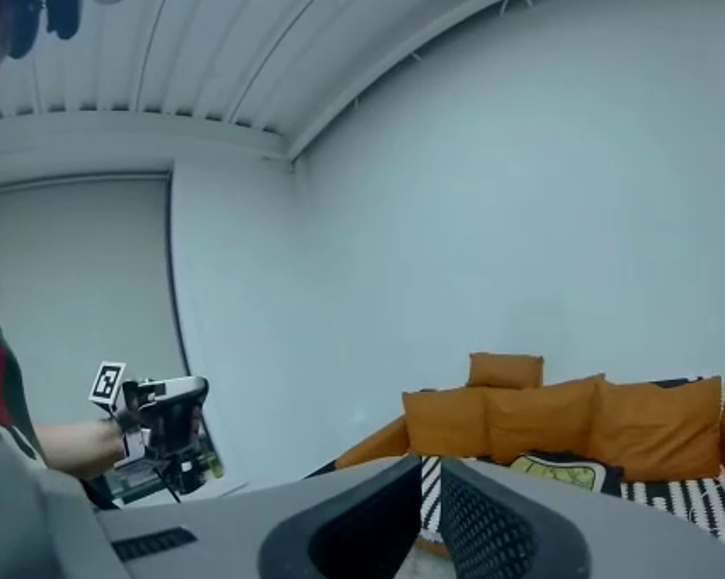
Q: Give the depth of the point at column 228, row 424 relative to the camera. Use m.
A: Its depth is about 1.354 m.
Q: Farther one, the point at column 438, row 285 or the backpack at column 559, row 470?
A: It's the point at column 438, row 285.
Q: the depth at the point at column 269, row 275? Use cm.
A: The depth is 176.4 cm.
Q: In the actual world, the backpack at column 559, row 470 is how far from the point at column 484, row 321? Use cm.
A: Best guess: 67.6 cm.
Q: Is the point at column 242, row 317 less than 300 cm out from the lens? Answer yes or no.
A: yes
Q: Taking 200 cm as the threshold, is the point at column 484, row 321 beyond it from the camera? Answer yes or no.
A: no
